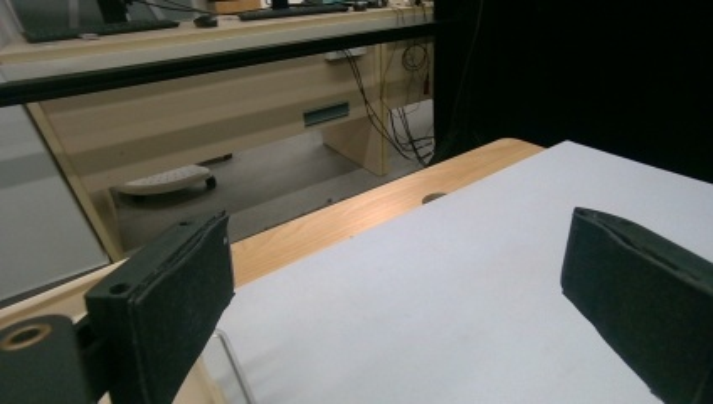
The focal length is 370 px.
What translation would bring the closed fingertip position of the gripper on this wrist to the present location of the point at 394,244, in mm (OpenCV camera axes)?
(27, 36, 255)

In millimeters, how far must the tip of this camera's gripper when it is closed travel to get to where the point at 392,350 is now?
183

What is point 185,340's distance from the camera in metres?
0.07

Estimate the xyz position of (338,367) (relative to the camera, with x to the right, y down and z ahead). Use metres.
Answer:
(-0.013, 0.117, 0.255)

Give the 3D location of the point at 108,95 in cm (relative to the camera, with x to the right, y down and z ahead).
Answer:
(-73.4, -31.4, 106.5)

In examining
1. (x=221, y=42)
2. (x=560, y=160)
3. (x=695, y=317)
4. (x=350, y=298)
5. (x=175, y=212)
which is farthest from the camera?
(x=175, y=212)

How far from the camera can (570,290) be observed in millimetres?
91

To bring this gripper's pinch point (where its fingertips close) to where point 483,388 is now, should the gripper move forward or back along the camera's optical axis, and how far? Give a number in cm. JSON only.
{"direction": "forward", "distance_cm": 12.4}

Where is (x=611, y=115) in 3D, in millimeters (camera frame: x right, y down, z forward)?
(768, -261, 1096)

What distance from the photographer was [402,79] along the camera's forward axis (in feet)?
5.39

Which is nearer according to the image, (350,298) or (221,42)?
(350,298)

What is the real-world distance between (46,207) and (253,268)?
42.52 inches

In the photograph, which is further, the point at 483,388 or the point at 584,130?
the point at 584,130

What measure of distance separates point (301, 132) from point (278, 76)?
0.25 m

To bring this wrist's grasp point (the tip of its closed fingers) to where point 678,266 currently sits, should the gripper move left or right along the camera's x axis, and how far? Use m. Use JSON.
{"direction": "right", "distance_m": 0.048}

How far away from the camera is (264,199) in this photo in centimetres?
170.0

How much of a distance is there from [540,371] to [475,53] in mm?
1291

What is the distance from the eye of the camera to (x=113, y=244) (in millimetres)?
1244

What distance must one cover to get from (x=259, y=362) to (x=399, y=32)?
1.12 meters

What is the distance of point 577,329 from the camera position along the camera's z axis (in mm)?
272

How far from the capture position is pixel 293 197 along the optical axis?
5.598ft

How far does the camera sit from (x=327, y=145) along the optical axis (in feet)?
7.20

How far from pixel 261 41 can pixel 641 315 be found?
127.8 centimetres

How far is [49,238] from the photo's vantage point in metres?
1.12

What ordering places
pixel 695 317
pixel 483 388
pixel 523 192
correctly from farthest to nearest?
pixel 523 192, pixel 483 388, pixel 695 317

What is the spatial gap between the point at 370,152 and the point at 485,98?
628mm

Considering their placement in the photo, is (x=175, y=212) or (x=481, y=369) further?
(x=175, y=212)
